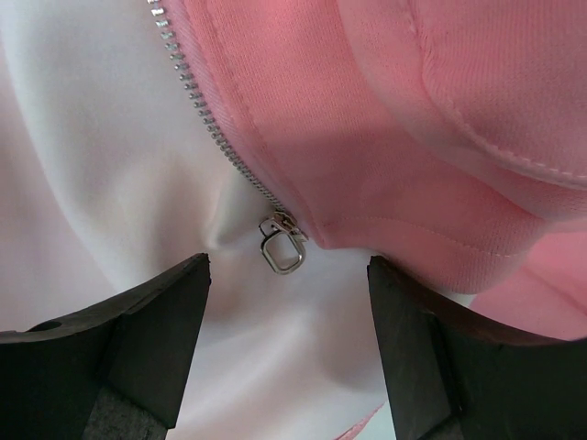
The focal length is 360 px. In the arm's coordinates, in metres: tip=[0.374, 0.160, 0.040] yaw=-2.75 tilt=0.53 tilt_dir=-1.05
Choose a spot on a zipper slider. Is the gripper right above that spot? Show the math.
Zipper slider: at (282, 242)
Where the gripper would land: (290, 251)
Offset right in the image: about -0.004 m
Offset up in the image: about 0.004 m
Image right, in the arm's axes = (cos(yaw), sin(yaw)) = (cos(-2.75), sin(-2.75)) = (-0.924, -0.382)
Image up, in the arm's axes = (-sin(yaw), cos(yaw)) = (0.382, -0.924)
Move = offset right * image right + offset up * image up = -0.004 * (-0.924, -0.382) + 0.004 * (0.382, -0.924) = (0.005, -0.002) m
New position = tip + move = (0.374, 0.160) + (0.005, -0.002) = (0.379, 0.158) m
Length of the move = sqrt(0.005^2 + (-0.002)^2) = 0.005 m
Lined up (within 0.02 m)? 0.005 < 0.02, so yes
